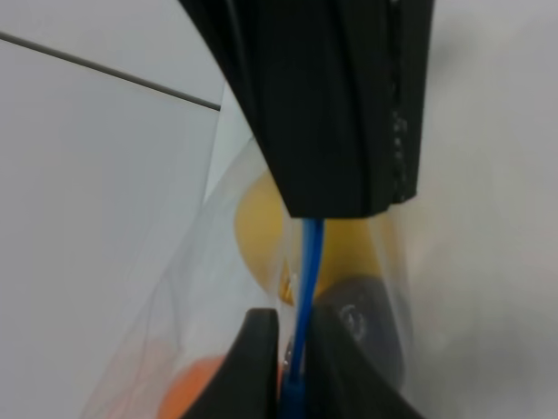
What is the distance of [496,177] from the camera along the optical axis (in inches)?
9.37

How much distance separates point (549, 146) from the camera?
221 mm

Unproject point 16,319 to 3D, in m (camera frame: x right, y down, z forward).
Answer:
(-0.180, 0.075, 0.382)

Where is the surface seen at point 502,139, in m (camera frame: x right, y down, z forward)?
(0.096, -0.030, 0.239)

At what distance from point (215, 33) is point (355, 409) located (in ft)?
0.201

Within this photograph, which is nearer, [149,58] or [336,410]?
[336,410]

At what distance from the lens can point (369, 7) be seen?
7.6 cm

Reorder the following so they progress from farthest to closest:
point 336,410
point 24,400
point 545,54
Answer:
point 24,400 > point 545,54 > point 336,410

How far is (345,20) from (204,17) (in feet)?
0.080

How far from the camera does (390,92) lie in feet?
0.266

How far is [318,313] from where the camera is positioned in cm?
11.5

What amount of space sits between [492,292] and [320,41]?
0.185m

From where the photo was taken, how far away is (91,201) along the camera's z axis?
416 millimetres

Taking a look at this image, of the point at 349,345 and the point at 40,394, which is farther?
the point at 40,394

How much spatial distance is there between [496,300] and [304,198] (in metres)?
0.164

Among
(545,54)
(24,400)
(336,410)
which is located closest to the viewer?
(336,410)

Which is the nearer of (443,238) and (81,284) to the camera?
(443,238)

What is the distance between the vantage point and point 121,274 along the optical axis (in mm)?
417

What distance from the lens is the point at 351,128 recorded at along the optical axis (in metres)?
0.081

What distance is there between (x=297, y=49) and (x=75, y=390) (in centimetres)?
37.4

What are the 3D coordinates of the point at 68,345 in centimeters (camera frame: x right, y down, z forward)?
(-14.9, 9.6, 39.3)

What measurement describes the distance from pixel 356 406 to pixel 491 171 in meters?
0.184

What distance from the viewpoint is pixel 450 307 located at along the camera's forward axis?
24.6 cm
